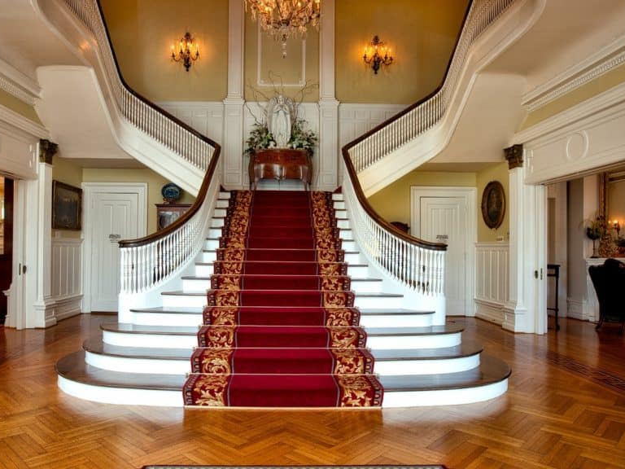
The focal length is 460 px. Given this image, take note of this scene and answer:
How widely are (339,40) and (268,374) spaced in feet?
24.9

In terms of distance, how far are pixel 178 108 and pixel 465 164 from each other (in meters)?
5.48

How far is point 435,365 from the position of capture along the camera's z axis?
4.04 meters

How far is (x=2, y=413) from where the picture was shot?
3195mm

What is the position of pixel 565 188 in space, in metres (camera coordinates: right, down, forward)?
(4.86, -0.89, 9.32)

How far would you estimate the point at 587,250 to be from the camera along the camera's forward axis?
29.2ft

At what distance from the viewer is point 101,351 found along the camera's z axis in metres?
3.93

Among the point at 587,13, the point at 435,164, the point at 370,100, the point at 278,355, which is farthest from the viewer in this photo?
the point at 370,100

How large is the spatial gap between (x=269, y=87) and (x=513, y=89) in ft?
15.0

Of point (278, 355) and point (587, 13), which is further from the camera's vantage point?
point (587, 13)

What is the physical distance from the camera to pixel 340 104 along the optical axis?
30.5 feet

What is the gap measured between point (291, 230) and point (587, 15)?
13.6 feet

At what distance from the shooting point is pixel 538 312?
23.0ft

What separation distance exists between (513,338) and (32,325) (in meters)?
6.80

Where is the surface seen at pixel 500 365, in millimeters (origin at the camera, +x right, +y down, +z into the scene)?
(1738, 1212, 4444)

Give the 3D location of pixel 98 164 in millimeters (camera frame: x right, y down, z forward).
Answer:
(-3731, -1224, 7832)

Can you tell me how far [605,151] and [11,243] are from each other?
7887 mm

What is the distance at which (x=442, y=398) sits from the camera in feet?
12.0

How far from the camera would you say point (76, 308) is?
7.93 meters

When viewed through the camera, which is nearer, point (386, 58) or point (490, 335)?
point (490, 335)

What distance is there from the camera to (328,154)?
30.2ft

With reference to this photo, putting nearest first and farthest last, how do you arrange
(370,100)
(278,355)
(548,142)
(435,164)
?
(278,355) < (548,142) < (435,164) < (370,100)

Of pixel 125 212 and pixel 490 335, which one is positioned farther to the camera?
pixel 125 212
